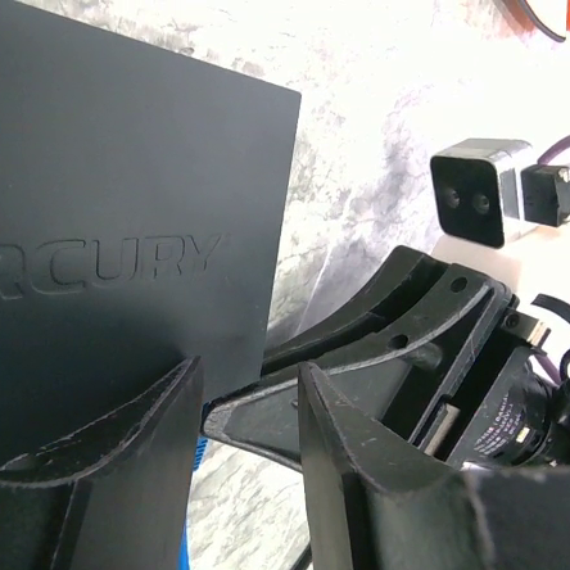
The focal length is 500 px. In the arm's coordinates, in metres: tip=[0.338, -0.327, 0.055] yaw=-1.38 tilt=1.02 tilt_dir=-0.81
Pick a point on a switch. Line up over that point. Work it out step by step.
Switch: at (50, 180)
Going straight down, the gripper lands at: (208, 356)
Error right in the image ≈ -0.045 m
Error up in the image ≈ 0.060 m
Image right, in the arm's axes = (cos(yaw), sin(yaw)) = (cos(-1.38), sin(-1.38)) = (0.190, -0.982)
Image up, in the arm's axes = (-sin(yaw), cos(yaw)) = (0.982, 0.190)
Move = error right × image right + error up × image up = -0.045 × (0.190, -0.982) + 0.060 × (0.982, 0.190) = (0.050, 0.056) m
New position = tip + move = (0.338, -0.327) + (0.050, 0.056) = (0.388, -0.271) m
Distance to move = √(0.050² + 0.056²) = 0.075 m
Lined up before moving (within 0.02 m)? 0.075 ≥ 0.02, so no
